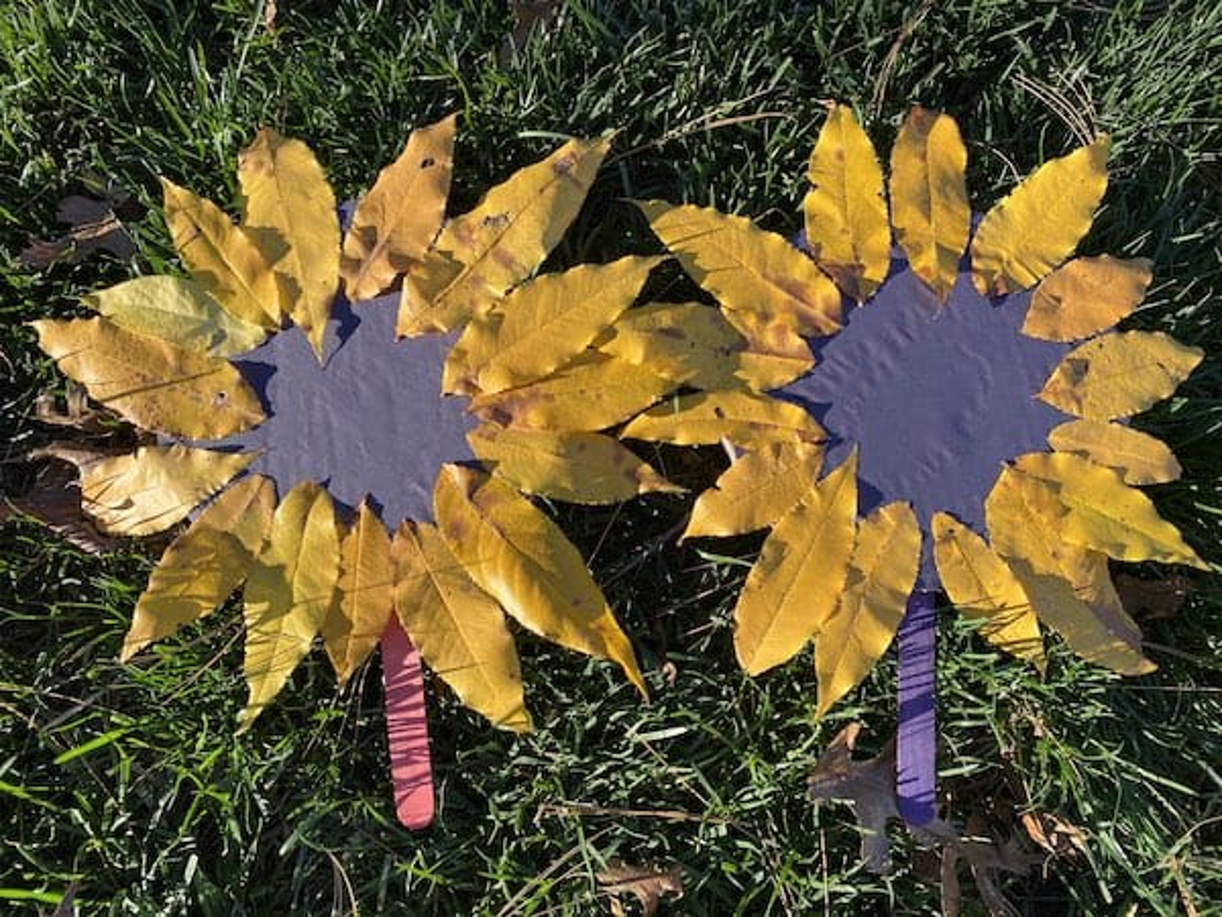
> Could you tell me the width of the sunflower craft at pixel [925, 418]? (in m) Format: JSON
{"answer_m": 0.260}
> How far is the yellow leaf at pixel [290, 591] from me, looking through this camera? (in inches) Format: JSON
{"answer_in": 28.7}
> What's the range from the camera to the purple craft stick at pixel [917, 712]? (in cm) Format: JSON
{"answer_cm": 76.8}
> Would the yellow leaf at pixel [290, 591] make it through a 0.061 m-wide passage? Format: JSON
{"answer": true}
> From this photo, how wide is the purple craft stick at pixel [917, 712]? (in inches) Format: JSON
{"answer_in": 0.6}
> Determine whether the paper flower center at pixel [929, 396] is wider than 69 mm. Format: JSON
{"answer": true}
